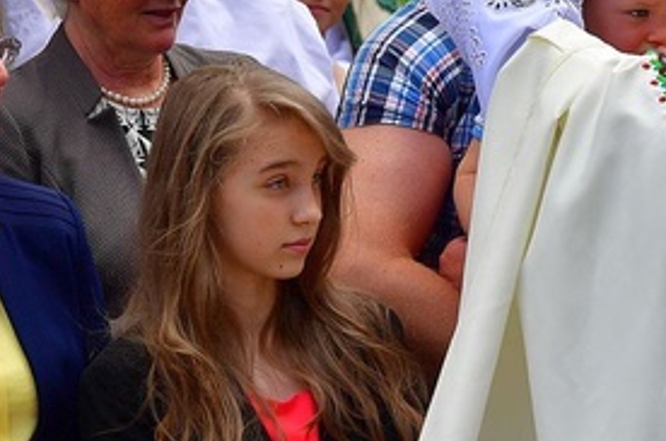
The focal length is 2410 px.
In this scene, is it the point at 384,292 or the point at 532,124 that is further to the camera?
the point at 384,292

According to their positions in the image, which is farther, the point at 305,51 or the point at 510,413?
the point at 305,51

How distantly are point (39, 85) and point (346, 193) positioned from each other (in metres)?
0.64

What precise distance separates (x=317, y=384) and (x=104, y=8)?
899 mm

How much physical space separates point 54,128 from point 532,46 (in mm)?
1159

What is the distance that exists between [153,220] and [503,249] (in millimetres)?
711

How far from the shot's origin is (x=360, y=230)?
4.06 m

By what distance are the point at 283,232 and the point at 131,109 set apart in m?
0.65

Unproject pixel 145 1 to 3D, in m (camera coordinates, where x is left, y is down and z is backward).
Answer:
(0.33, -0.39, -4.29)

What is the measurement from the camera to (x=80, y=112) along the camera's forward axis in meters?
4.27

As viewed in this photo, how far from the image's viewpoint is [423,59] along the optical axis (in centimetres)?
402

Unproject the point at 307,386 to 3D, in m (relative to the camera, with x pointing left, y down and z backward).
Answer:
(0.04, 0.26, -3.80)

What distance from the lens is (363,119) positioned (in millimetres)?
4067

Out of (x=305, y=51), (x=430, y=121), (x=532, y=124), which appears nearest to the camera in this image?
(x=532, y=124)

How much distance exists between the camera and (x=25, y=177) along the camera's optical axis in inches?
164

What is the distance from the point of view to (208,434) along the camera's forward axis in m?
3.63

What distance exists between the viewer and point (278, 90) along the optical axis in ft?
12.6

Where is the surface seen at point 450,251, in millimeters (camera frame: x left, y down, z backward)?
(-193, 52, -3980)

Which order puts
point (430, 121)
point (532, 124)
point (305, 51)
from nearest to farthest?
point (532, 124)
point (430, 121)
point (305, 51)

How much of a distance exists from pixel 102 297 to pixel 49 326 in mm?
194

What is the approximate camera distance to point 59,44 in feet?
14.3

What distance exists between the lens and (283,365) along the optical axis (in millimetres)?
3828

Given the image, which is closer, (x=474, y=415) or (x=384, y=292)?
(x=474, y=415)
